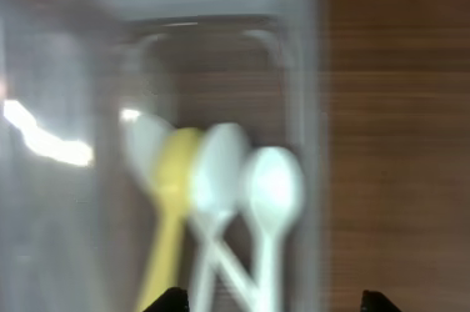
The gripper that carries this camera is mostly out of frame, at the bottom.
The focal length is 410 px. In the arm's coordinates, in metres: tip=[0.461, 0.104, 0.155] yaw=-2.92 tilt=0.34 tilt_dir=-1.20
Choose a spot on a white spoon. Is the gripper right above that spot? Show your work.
White spoon: pixel (273, 174)
Spot straight below the gripper: (288, 192)
Gap right in the image ≈ -0.010 m
Gap up in the image ≈ 0.010 m
Image right, in the arm's axes = (cos(yaw), sin(yaw)) = (cos(-2.92), sin(-2.92)) = (-0.976, -0.220)
Image up, in the arm's axes = (-sin(yaw), cos(yaw)) = (0.220, -0.976)
Move = gap right × image right + gap up × image up = -0.010 × (-0.976, -0.220) + 0.010 × (0.220, -0.976) = (0.012, -0.008) m
New position = tip + move = (0.461, 0.104) + (0.012, -0.008) = (0.473, 0.096) m
Length of the move = √(0.012² + (-0.008)²) = 0.014 m
Lined up (within 0.02 m)? 0.014 < 0.02, so yes
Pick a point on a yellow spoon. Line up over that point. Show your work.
Yellow spoon: pixel (170, 191)
Spot straight below the gripper: (288, 192)
Gap right in the image ≈ -0.074 m
Gap up in the image ≈ -0.002 m
Image right, in the arm's axes = (cos(yaw), sin(yaw)) = (cos(-2.92), sin(-2.92)) = (-0.976, -0.220)
Image up, in the arm's axes = (-sin(yaw), cos(yaw)) = (0.220, -0.976)
Move = gap right × image right + gap up × image up = -0.074 × (-0.976, -0.220) + (-0.002) × (0.220, -0.976) = (0.072, 0.018) m
New position = tip + move = (0.461, 0.104) + (0.072, 0.018) = (0.533, 0.122) m
Length of the move = √(0.072² + 0.018²) = 0.074 m
Lined up to begin with (within 0.02 m)? 0.074 ≥ 0.02, so no
